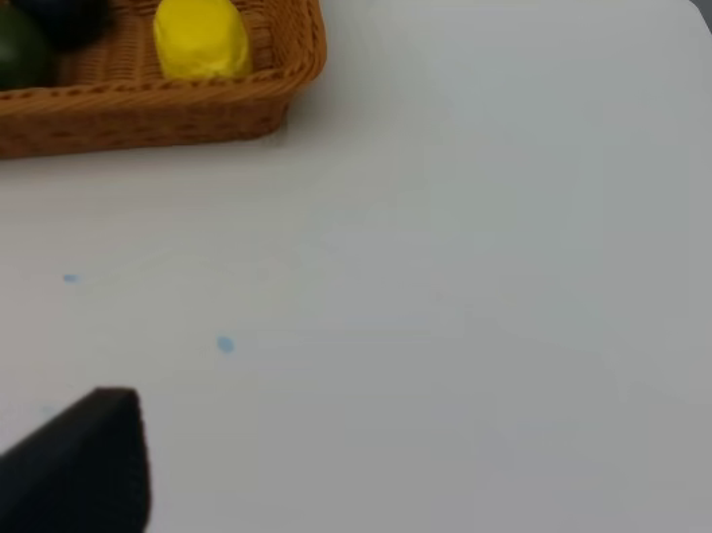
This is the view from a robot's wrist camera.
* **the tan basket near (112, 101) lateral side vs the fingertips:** Left.
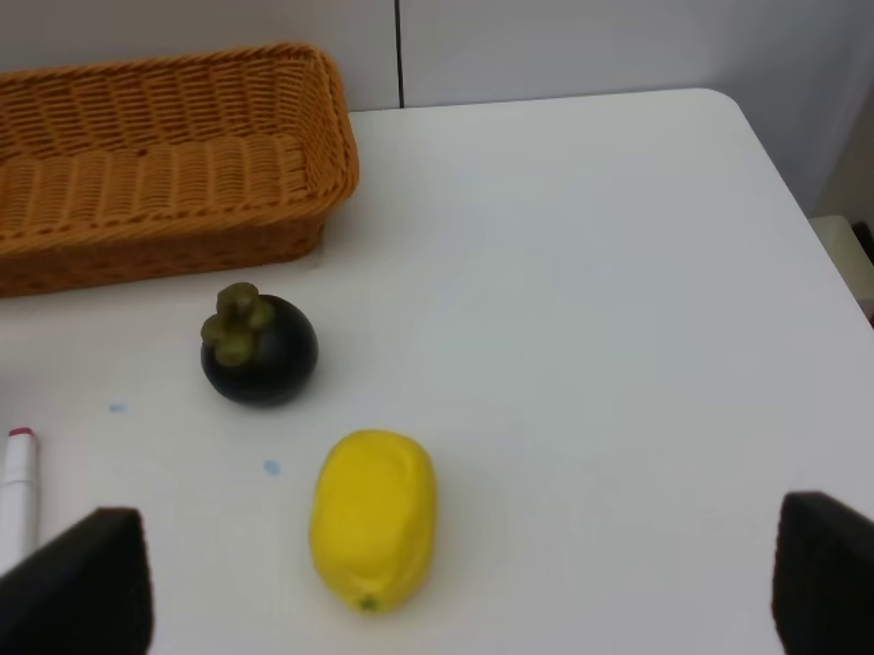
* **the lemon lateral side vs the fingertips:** Left.
